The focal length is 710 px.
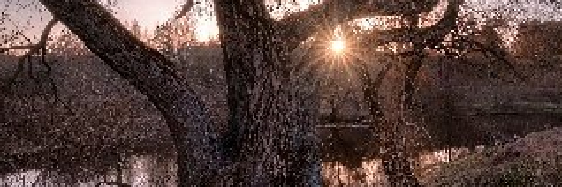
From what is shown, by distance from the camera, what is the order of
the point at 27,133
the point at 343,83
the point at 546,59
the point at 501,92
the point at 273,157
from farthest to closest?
1. the point at 501,92
2. the point at 546,59
3. the point at 27,133
4. the point at 343,83
5. the point at 273,157

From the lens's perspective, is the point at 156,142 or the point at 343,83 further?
the point at 156,142

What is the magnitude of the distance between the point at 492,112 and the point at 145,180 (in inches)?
1249

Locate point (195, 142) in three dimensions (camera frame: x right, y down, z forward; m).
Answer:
(-0.60, 0.35, 5.18)

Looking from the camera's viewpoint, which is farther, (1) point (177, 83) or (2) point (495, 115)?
(2) point (495, 115)

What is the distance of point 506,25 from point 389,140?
125 inches

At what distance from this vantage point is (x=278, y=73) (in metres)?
5.23

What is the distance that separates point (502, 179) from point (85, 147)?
44.3 ft

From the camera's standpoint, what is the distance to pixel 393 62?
13.5m

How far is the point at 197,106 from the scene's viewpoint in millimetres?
5260

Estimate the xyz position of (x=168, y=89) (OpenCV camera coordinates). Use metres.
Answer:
(-0.79, -0.03, 5.23)

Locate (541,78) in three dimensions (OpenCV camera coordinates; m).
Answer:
(20.67, -1.23, 54.27)

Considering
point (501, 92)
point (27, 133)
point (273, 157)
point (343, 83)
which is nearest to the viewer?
point (273, 157)

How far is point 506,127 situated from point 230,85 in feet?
117

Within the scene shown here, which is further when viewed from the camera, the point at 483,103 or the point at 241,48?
the point at 483,103

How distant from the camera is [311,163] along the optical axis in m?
5.37

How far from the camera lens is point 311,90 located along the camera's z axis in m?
5.58

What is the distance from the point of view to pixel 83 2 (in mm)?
5076

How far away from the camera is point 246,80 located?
5.15 m

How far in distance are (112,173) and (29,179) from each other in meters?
2.43

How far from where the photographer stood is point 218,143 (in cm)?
518

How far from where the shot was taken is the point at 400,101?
45.9 ft

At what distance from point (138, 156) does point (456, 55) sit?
15.9 metres
